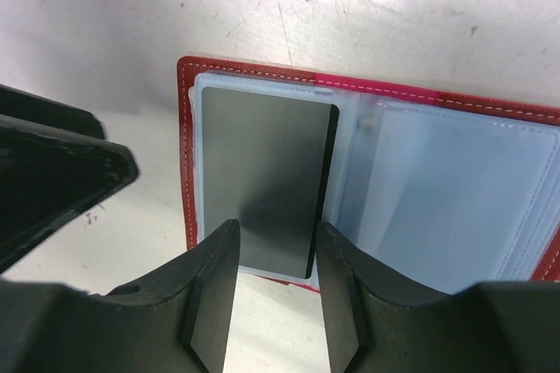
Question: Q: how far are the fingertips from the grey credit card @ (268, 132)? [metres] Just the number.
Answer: 0.042

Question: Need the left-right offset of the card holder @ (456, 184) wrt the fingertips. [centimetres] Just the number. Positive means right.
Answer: 6.5

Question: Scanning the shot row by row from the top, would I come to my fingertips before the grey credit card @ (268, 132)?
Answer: no

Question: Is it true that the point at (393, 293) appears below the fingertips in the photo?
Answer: yes

